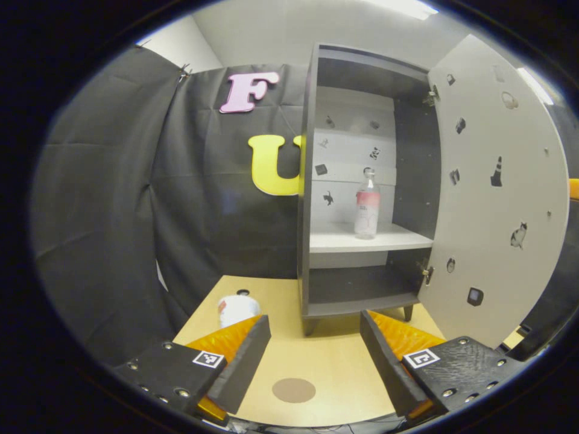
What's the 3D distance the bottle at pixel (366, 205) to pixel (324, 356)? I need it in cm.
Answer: 49.6 cm.
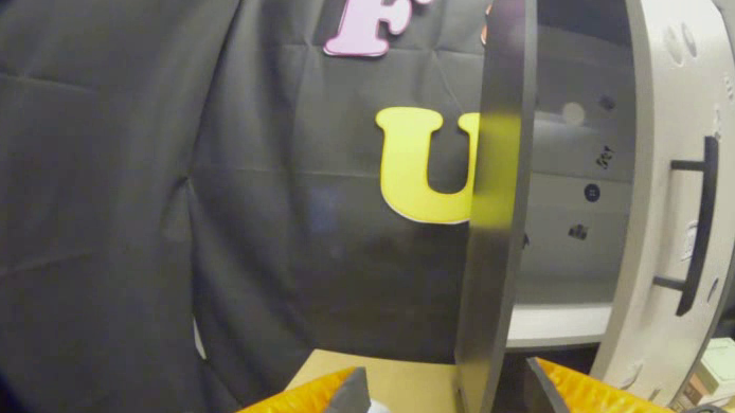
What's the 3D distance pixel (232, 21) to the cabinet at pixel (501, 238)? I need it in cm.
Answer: 105.7 cm.
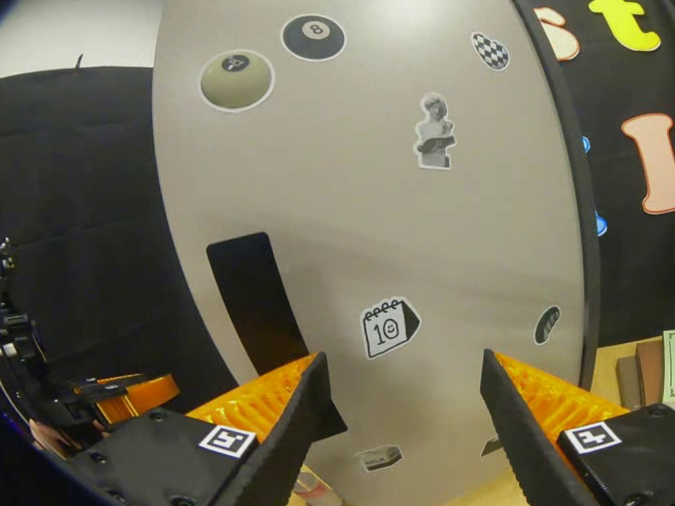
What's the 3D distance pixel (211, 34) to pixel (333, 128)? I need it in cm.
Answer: 9.9 cm.
